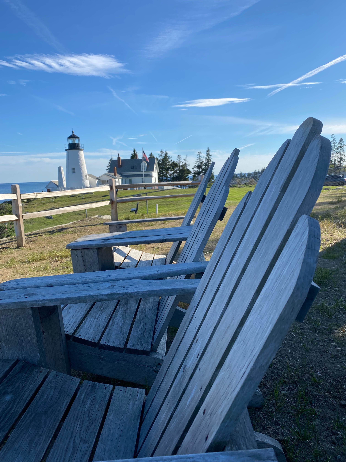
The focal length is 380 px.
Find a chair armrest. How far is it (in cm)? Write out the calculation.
Pixel: (132, 237)
Edge pixels: (66, 246), (190, 232)
Size in the image = sqrt((190 - 66)^2 + (246 - 232)^2) = 125 px
Physical size: about 50.4 cm
Distance from the camera = focal length * physical size / size in the image = 380 * 50.4 / 125 = 153.2 cm
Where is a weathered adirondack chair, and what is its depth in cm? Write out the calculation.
Pixel: (138, 317)
Edge pixels: (90, 371), (237, 151)
Size in the image = sqrt((237 - 90)^2 + (371 - 151)^2) = 265 px
Physical size: about 91.1 cm
Distance from the camera = focal length * physical size / size in the image = 380 * 91.1 / 265 = 130.6 cm
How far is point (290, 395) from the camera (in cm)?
129.6
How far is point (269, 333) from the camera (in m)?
0.92
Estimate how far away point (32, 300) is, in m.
1.13
